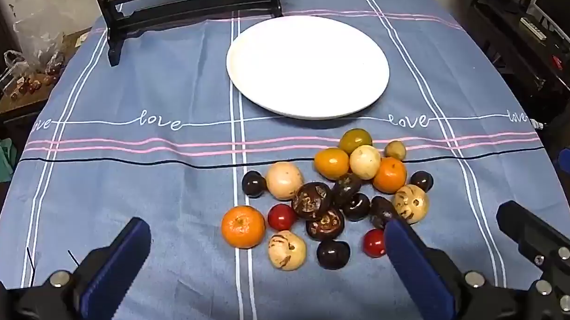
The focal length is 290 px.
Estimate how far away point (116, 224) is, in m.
0.305
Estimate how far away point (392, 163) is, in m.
0.317
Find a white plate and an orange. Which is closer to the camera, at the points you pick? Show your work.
White plate: at (301, 67), depth ≈ 46.0 cm
Orange: at (242, 227), depth ≈ 27.7 cm
Depths: 27.7 < 46.0
Closer: orange
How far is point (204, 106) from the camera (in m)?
0.418
